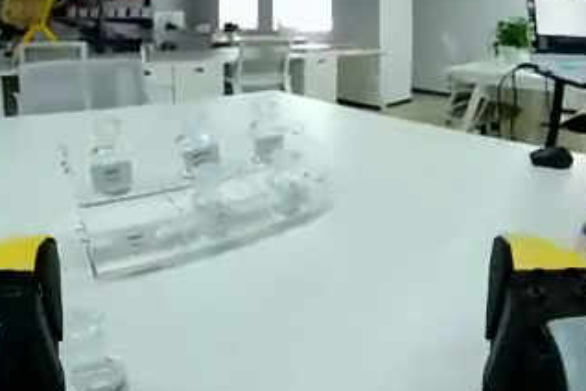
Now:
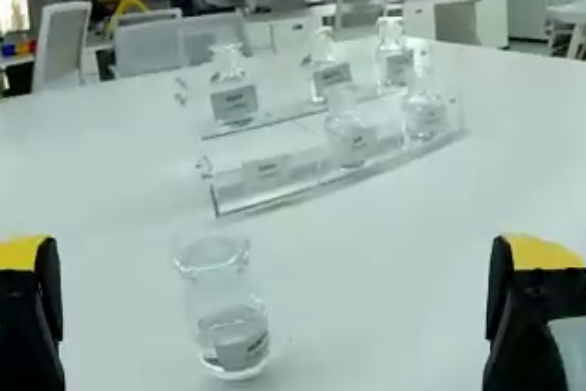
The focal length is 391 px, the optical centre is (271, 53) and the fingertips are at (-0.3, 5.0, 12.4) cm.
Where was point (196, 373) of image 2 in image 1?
out of view
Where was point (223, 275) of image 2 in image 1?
[85, 338]
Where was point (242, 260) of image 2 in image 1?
[97, 331]
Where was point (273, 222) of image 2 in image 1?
[142, 285]
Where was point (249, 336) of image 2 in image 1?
[112, 383]
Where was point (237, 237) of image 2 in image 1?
[95, 310]
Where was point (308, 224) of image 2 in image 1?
[172, 289]
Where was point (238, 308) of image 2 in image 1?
[103, 360]
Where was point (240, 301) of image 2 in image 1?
[102, 355]
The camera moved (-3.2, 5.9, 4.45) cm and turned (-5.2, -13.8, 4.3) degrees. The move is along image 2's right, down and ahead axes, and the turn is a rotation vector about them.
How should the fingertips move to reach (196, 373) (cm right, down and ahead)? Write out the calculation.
In image 1: out of view, so can't triangulate
Depth ~ 16.7 cm
Right of the camera ~ -4.4 cm
Down from the camera ~ 18.6 cm
From the fingertips = (right, down, depth) - fingertips = (-4.4, 18.6, 16.7) - (-0.3, 5.0, 12.4) = (-4.1, 13.6, 4.3) cm
If I closed now, would that point be between the fingertips? no
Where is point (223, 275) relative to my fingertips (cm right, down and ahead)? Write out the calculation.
In image 1: (85, 338)
Lens distortion: too large to triangulate
Depth ~ 16.1 cm
Right of the camera ~ -2.2 cm
Down from the camera ~ 10.4 cm
From the fingertips = (right, down, depth) - fingertips = (-2.2, 10.4, 16.1) - (-0.3, 5.0, 12.4) = (-1.9, 5.4, 3.7) cm
If I closed now, would that point be between the fingertips? no
